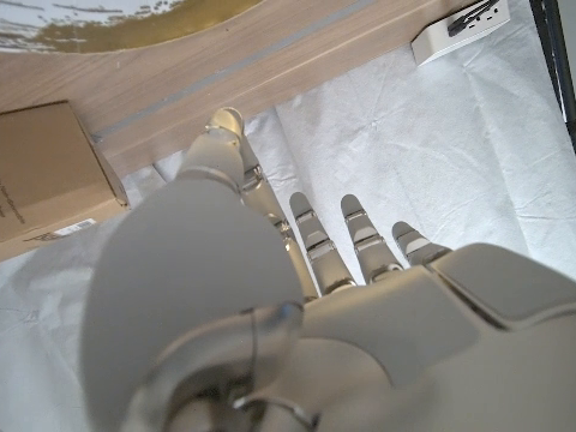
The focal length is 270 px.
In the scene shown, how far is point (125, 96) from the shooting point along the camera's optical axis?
10.46 inches

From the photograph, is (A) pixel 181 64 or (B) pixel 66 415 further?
(B) pixel 66 415

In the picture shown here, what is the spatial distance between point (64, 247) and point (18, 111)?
1.923 ft

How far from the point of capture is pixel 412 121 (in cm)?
56.3

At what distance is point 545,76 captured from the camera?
1.746 feet

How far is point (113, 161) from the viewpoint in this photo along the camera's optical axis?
44.9 centimetres

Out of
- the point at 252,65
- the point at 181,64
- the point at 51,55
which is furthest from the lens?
the point at 252,65

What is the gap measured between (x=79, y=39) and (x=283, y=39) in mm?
192

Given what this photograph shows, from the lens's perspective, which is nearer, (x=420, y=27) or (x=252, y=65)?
(x=252, y=65)

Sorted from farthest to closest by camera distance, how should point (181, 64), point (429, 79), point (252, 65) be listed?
point (429, 79) > point (252, 65) > point (181, 64)

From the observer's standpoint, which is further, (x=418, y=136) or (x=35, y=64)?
(x=418, y=136)

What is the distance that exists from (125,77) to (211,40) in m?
0.078

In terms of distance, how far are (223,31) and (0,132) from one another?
0.580 feet

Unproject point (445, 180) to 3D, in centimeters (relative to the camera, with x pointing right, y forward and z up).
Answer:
(35.2, 57.5, 7.2)

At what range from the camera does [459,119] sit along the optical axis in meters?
0.556

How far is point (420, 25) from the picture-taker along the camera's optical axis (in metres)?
0.457

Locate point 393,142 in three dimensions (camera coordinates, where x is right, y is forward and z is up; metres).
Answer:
(0.229, 0.571, 0.146)

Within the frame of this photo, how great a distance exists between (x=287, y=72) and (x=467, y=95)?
0.410 meters

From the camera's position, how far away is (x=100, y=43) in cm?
16.1

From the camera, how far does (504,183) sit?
0.569 meters

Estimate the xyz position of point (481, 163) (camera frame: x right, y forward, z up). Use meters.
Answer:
(0.428, 0.566, 0.105)

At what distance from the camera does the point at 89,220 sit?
265 mm

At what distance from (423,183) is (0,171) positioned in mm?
631
